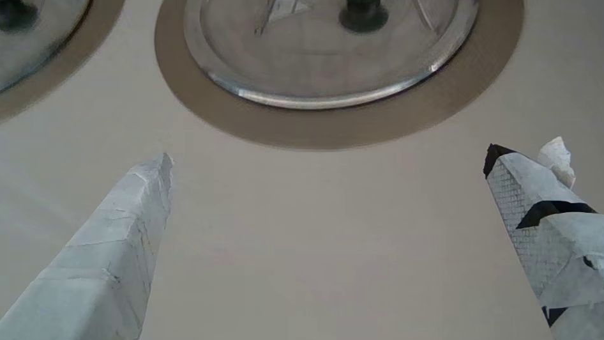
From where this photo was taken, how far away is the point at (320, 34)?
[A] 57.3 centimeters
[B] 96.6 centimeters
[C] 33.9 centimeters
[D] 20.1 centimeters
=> [C]
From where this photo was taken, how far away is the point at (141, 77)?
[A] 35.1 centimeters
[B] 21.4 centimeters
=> [A]
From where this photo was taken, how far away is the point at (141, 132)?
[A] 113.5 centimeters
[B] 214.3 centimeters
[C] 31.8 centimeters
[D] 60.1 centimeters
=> [C]
